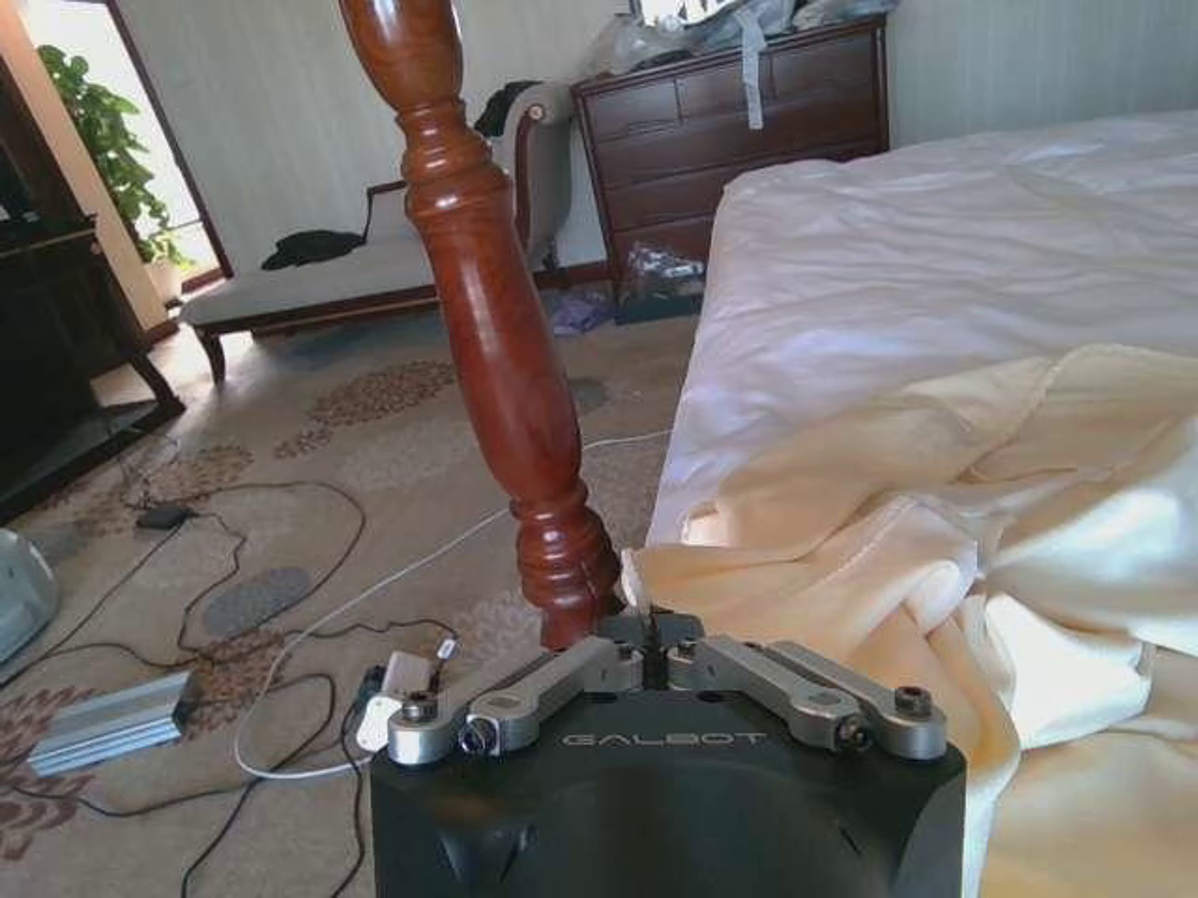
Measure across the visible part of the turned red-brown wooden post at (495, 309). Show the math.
Actual span ≈ 7.9 cm
Edges: (448, 324), (536, 297)
Apparent span = sqrt((536 - 448)^2 + (324 - 297)^2) = 92 px
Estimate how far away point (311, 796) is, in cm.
115.2
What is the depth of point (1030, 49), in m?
2.98
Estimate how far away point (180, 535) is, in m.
2.09
